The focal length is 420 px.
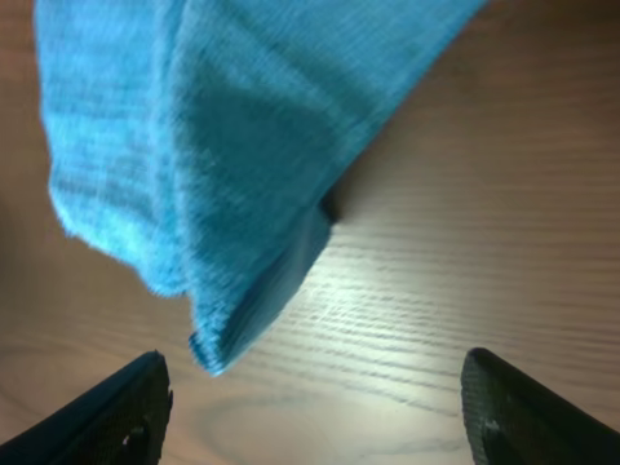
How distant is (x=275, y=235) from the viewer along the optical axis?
0.450ft

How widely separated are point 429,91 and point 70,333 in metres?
0.274

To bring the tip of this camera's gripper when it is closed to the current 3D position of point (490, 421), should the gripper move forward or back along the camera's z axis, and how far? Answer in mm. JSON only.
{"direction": "back", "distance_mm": 20}

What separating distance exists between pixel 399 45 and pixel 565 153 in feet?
0.238

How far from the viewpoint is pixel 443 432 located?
8.23 inches

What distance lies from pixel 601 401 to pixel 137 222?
0.227m

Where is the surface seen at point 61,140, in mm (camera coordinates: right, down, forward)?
(-137, -51, 229)

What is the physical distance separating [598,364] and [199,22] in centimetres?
20.7

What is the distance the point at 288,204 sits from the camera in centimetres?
14.5

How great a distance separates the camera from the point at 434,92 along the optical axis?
161mm

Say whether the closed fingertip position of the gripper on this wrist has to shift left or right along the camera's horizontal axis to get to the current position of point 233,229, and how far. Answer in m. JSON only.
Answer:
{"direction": "left", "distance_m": 0.023}

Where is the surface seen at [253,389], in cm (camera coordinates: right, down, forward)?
(-3.3, 9.1, 24.4)

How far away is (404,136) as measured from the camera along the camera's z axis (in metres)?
0.170

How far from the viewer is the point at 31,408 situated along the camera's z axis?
0.333m

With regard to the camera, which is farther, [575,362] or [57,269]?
[57,269]

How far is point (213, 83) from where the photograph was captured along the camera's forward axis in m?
0.148

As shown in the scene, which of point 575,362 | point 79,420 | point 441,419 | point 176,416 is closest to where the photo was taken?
point 79,420

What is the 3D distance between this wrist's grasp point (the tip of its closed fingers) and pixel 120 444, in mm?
39

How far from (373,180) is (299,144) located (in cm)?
4.2

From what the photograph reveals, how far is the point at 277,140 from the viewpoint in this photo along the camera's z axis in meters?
0.152

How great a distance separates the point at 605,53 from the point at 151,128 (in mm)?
185

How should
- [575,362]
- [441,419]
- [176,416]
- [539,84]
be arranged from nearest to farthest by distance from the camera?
1. [539,84]
2. [575,362]
3. [441,419]
4. [176,416]

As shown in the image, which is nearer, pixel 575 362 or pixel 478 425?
pixel 478 425

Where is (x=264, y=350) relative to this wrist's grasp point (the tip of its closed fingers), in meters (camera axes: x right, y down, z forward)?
(-0.025, 0.031, 0.137)

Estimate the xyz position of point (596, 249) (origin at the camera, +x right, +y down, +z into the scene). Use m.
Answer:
(0.110, 0.007, 0.160)

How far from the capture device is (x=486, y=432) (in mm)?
77

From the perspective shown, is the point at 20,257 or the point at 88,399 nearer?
the point at 88,399
